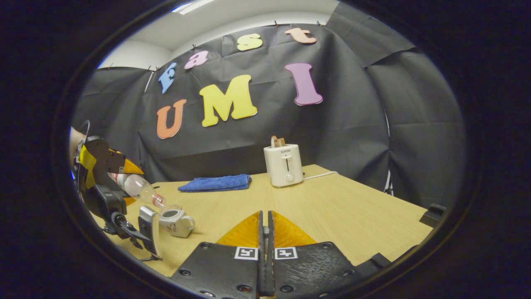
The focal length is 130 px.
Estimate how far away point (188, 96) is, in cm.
78.0
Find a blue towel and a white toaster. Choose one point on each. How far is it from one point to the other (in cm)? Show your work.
Blue towel: at (227, 183), depth ≈ 55.4 cm
White toaster: at (283, 156), depth ≈ 48.5 cm
Difference in the image plane ≈ 27.1 cm
Depth difference = 55.4 − 48.5 = 6.9 cm
Straight-line distance = √(difference in the image plane² + depth difference²) = √(27.1² + 6.9²) = 28.0 cm
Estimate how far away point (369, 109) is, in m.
0.572
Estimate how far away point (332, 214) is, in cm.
24.4
